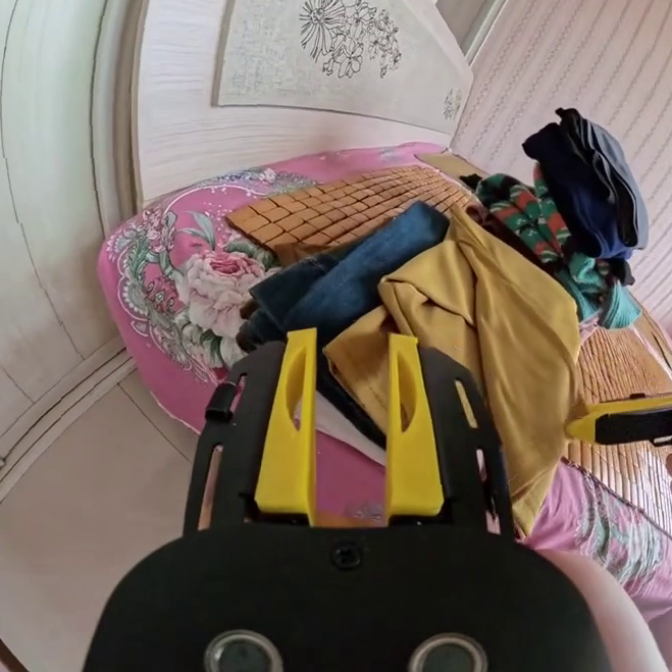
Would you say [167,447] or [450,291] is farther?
[167,447]

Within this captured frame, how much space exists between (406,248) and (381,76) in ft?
1.995

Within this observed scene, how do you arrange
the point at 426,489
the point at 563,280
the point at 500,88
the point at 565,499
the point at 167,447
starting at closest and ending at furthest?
the point at 426,489, the point at 565,499, the point at 563,280, the point at 167,447, the point at 500,88

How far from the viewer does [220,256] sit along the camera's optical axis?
292mm

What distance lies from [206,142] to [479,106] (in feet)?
5.805

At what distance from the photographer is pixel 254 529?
0.051 meters

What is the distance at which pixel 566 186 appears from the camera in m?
0.292

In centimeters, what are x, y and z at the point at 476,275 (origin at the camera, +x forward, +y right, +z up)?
(27.0, 14.4, 6.2)

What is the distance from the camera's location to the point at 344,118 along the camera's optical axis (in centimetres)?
54.1

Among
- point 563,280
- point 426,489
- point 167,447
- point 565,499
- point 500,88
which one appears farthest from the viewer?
point 500,88

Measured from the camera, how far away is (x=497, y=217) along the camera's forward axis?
1.439ft

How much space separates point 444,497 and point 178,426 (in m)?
0.746

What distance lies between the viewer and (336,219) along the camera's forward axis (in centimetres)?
40.3

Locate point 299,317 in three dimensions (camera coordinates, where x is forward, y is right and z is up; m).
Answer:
(0.199, -0.026, 0.013)

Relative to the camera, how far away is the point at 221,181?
377 mm

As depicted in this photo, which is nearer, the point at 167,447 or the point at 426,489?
the point at 426,489

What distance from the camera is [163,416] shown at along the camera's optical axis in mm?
647

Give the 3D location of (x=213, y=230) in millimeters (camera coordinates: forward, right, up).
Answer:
(314, -147, 123)

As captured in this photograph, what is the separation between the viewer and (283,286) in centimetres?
21.9

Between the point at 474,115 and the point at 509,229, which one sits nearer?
the point at 509,229

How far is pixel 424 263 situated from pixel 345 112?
522 mm

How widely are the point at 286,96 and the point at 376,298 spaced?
1.366 ft

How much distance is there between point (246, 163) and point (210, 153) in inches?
3.18
